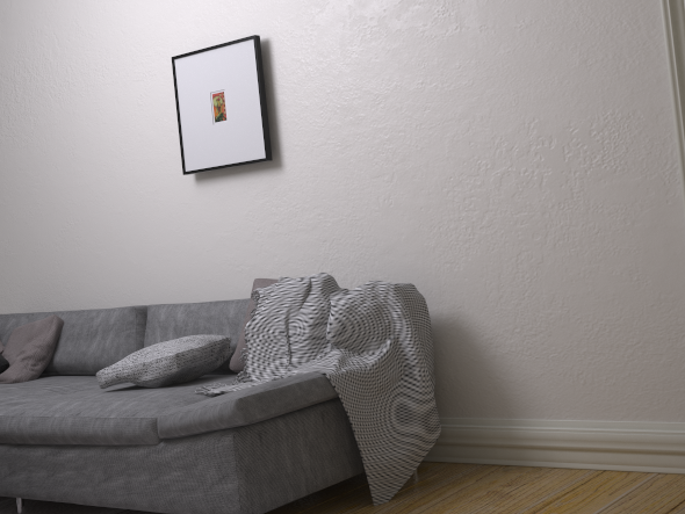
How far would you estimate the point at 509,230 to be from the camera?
3.98 m

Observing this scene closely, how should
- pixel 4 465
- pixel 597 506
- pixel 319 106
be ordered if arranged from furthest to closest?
1. pixel 319 106
2. pixel 4 465
3. pixel 597 506

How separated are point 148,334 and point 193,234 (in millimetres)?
553

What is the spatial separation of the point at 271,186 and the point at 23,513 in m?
1.69

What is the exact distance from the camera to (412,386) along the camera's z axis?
154 inches

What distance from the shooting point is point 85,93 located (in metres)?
5.65

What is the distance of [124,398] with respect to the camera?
4.00 metres

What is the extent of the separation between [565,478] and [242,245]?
1970 millimetres

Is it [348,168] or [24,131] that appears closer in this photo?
[348,168]

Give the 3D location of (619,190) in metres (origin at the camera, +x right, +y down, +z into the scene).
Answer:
(1.00, -0.24, 3.65)

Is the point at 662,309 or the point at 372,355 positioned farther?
the point at 372,355

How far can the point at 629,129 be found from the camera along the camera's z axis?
3598 millimetres

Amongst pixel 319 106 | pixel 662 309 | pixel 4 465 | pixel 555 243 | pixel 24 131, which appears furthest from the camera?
pixel 24 131

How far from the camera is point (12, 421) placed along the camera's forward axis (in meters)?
4.18

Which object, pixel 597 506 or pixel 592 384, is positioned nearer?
pixel 597 506

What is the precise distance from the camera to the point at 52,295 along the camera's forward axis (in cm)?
598

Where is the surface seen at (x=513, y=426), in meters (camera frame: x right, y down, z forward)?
(0.67, 0.66, 4.02)

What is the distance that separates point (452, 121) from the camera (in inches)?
162

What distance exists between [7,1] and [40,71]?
0.50m

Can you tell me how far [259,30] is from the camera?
4.77 meters

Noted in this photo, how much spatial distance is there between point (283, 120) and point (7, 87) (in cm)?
217

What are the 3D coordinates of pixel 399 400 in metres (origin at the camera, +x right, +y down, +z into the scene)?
(0.22, 0.54, 3.89)

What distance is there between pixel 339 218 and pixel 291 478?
1.35m
